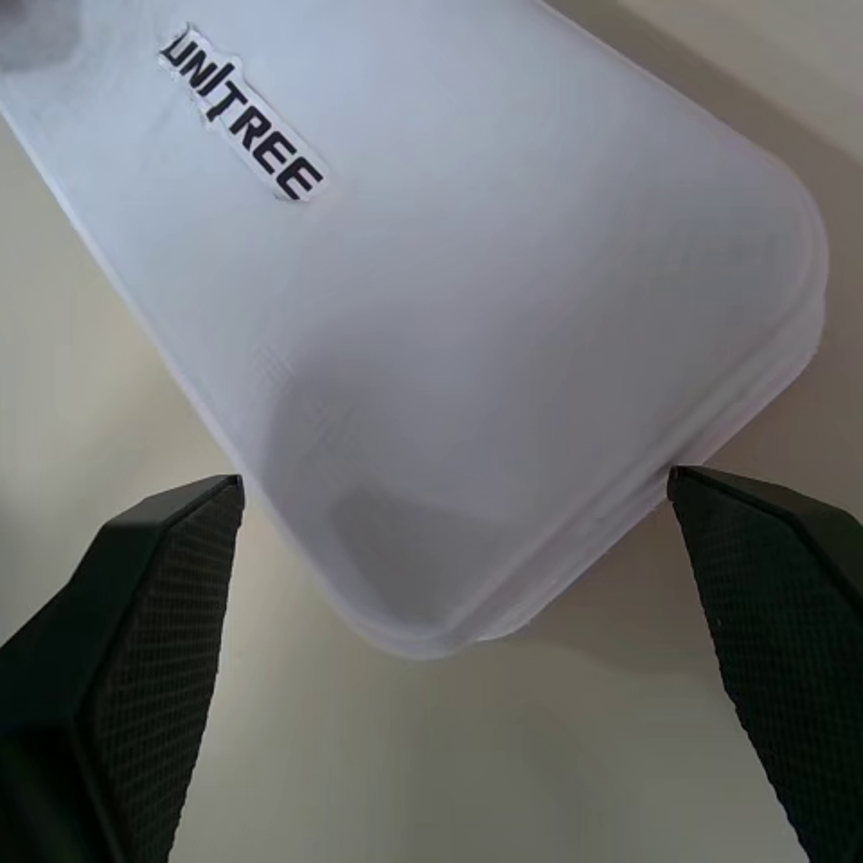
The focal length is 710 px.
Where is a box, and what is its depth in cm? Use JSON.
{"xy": [416, 306], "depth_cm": 10.4}
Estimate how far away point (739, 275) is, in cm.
8.8
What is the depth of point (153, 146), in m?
0.14
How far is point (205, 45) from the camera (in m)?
0.14
